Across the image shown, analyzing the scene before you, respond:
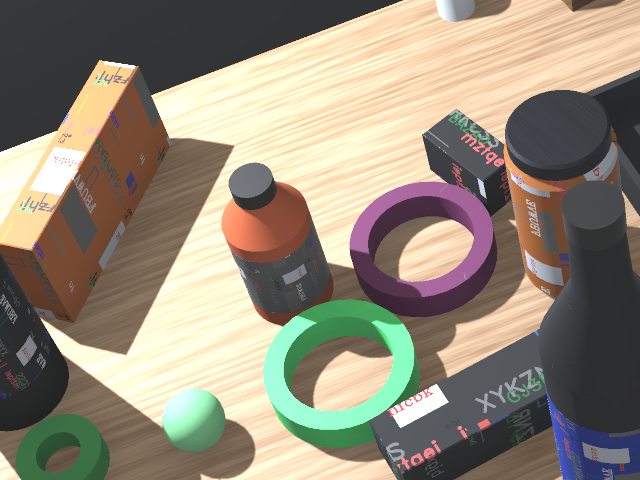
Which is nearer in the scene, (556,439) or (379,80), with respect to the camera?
(556,439)

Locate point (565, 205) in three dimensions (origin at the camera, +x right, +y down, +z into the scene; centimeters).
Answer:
(11.8, -1.7, 76.6)

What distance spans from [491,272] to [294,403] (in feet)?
0.565

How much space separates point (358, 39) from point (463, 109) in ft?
0.402

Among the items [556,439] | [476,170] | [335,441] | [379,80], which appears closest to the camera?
[556,439]

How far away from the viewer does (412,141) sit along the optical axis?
3.982ft

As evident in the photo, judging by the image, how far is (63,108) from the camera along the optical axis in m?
1.649

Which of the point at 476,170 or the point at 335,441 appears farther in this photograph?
the point at 476,170

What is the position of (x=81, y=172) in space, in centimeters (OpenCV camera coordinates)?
(-17.2, -4.9, 114.7)

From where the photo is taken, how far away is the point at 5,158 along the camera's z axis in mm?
1295

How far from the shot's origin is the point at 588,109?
1.005m

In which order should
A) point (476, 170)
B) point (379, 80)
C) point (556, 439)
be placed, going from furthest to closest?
point (379, 80) → point (476, 170) → point (556, 439)

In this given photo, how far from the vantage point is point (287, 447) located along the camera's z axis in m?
1.072

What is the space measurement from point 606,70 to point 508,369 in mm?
302

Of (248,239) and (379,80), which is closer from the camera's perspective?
(248,239)

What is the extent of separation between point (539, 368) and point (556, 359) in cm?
18.6

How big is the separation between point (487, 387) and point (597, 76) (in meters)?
0.311

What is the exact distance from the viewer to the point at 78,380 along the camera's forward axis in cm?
114.2

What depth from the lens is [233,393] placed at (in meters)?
1.107

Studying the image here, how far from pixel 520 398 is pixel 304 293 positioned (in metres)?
0.181

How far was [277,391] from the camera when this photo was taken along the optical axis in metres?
1.072

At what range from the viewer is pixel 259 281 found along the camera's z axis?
109.5 cm

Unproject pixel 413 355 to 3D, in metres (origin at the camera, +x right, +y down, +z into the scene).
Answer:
(0.063, 0.077, 1.066)
